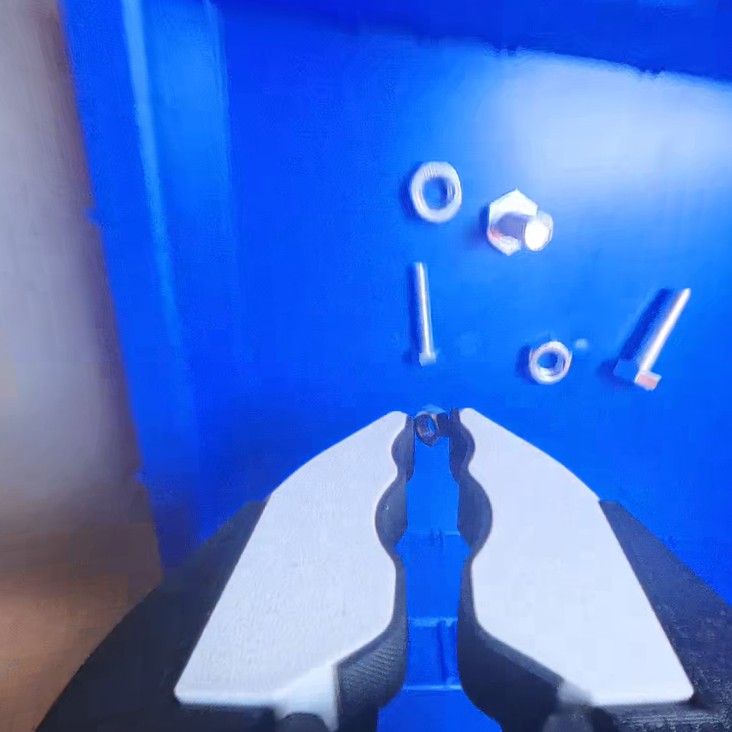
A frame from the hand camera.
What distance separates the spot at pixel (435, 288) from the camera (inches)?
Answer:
7.5 inches.
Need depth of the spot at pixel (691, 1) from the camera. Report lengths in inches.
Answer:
4.8 inches.
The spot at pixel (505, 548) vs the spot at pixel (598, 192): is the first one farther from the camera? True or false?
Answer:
False.
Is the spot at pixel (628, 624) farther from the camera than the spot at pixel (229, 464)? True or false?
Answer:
False.
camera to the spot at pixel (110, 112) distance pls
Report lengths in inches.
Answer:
5.3 inches.
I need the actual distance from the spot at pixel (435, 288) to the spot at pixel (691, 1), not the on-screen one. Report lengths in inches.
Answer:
4.0 inches.
